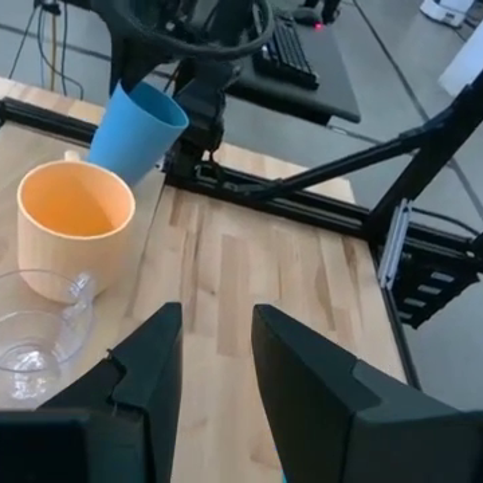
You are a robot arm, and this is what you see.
> Viewing this photo on a small screen that starts at the top and scrolls down, which of the blue cup or the mug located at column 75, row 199 comes into view last?
the mug
> To get the blue cup out of the picture by the longest sideways route, do I slide it right or left?
right
